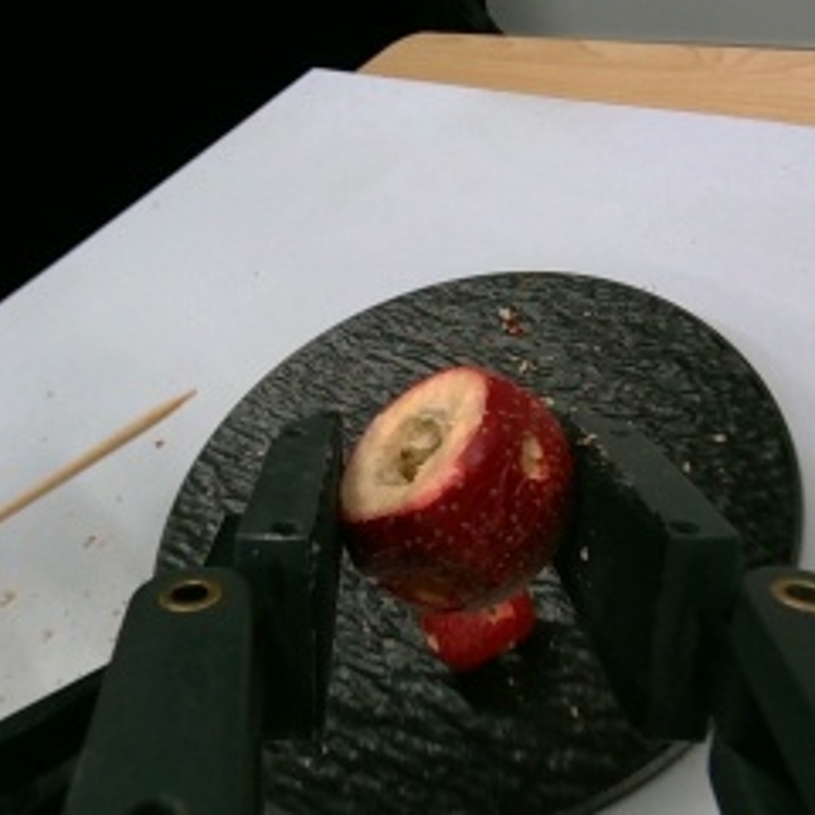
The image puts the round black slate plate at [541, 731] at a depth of one hundred eighty-three millimetres.
